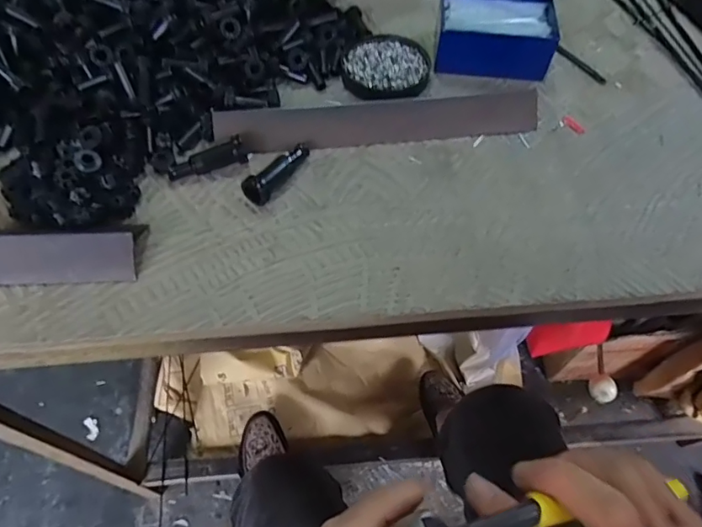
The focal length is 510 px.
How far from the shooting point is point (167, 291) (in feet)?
1.21

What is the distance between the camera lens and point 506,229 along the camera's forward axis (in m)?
0.41

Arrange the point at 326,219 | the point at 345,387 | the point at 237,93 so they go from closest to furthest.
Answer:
the point at 326,219
the point at 237,93
the point at 345,387

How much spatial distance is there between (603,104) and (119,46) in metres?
0.45

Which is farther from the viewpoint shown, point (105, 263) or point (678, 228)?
point (678, 228)

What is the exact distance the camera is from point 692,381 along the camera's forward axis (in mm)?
994

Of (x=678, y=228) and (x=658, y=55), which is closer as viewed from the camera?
(x=678, y=228)

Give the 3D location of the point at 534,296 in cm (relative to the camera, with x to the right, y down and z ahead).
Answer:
(13.4, 2.4, 37.1)

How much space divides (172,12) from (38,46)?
0.402 feet

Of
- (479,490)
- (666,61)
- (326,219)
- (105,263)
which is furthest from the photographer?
(666,61)

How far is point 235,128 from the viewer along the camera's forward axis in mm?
435

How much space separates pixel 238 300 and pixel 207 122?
0.17m

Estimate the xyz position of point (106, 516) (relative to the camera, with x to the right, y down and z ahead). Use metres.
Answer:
(-0.494, 0.511, 1.033)

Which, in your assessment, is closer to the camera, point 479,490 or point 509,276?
point 479,490

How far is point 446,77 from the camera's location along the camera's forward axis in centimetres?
51.0

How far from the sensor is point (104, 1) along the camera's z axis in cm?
45.2

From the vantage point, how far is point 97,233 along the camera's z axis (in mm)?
363

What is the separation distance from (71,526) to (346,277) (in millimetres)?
995

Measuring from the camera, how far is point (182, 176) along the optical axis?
42.4 cm

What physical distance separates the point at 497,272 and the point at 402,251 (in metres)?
0.07

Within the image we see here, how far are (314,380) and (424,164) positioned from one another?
682 mm

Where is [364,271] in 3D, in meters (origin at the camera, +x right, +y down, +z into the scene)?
(0.010, 0.006, 0.379)

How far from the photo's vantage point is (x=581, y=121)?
18.80 inches
